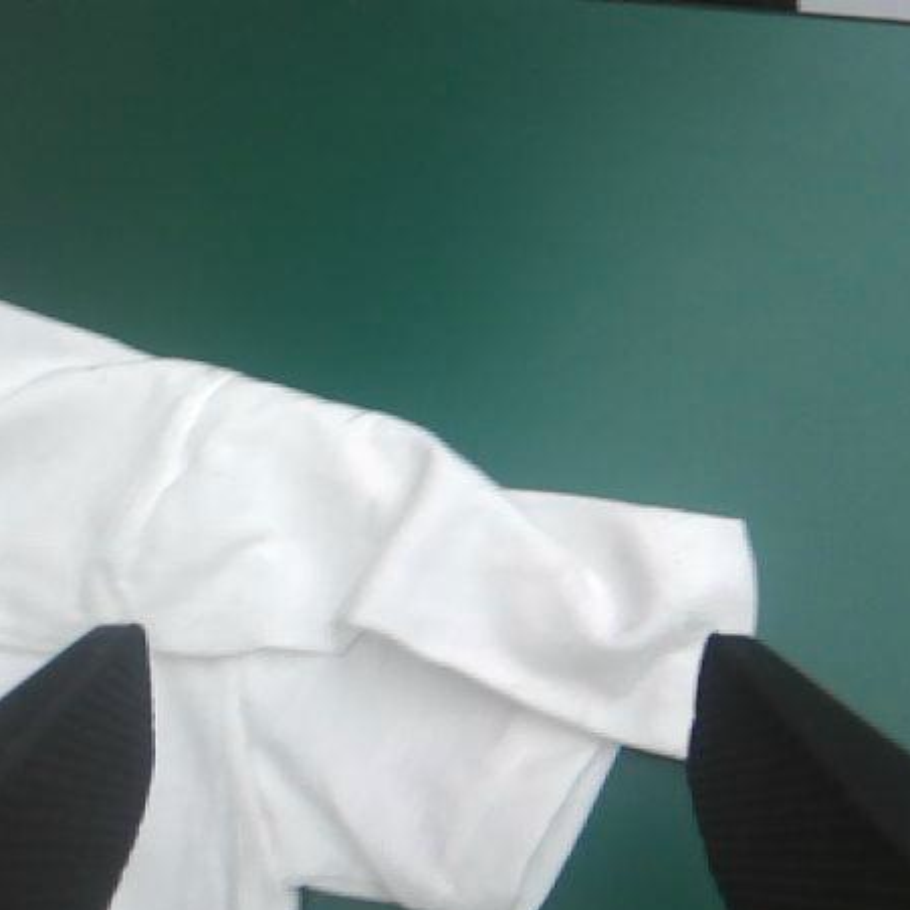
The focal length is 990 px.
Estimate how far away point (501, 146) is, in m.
0.315
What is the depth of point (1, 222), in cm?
34.8
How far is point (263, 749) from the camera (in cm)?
25.9
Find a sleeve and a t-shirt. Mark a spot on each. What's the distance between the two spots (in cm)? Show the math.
Sleeve: at (406, 785), depth ≈ 25.4 cm
T-shirt: at (410, 654), depth ≈ 26.6 cm
Difference across the image ≈ 3.0 cm
Depth difference = 26.6 − 25.4 = 1.2 cm
Total distance = √(difference across the image² + depth difference²) = √(3.0² + 1.2²) = 3.2 cm
